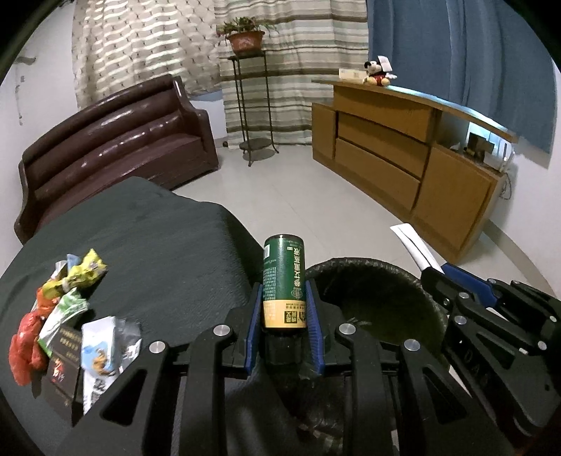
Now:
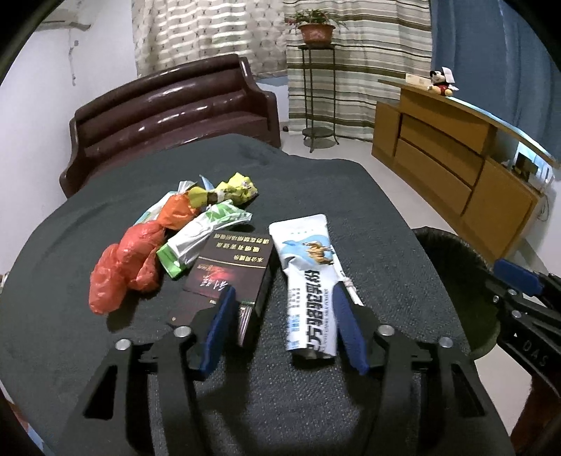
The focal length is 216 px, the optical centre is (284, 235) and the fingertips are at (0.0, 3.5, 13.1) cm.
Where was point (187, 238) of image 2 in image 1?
[48, 330]
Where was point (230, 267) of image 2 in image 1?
[65, 362]
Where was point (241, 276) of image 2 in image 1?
[68, 372]
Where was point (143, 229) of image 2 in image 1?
[29, 320]
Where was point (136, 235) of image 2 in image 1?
[24, 327]
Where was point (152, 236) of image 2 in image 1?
[33, 327]
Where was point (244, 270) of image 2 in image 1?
[70, 367]
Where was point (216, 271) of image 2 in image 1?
[59, 364]
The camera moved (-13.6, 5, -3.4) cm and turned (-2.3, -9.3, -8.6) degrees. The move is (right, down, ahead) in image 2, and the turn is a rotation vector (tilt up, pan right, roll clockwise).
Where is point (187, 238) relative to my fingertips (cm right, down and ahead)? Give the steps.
In image 1: (48, 330)
Lens distortion: too large to triangulate
Estimated depth ≈ 16.0 cm
Right of the camera ≈ -7.8 cm
Down from the camera ≈ 0.2 cm
From the fingertips = (right, down, depth) - fingertips = (-7.8, 0.2, 16.0) - (0.0, 3.5, 13.1) = (-7.8, -3.3, 2.9) cm
If I closed now, would that point be between the fingertips? no
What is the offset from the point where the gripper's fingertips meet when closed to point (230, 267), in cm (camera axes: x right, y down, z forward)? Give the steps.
In image 1: (65, 362)
Lens distortion: too large to triangulate
Estimated depth ≈ 13.7 cm
Right of the camera = (x - centre x) × depth / focal length = (230 - 284) × 13.7 / 216 = -3.4 cm
Down from the camera = (y - centre y) × depth / focal length = (267 - 235) × 13.7 / 216 = 2.0 cm
From the fingertips = (right, down, depth) - fingertips = (-3.4, 2.0, 13.7) - (0.0, 3.5, 13.1) = (-3.4, -1.5, 0.6) cm
If I closed now, would that point be between the fingertips? maybe
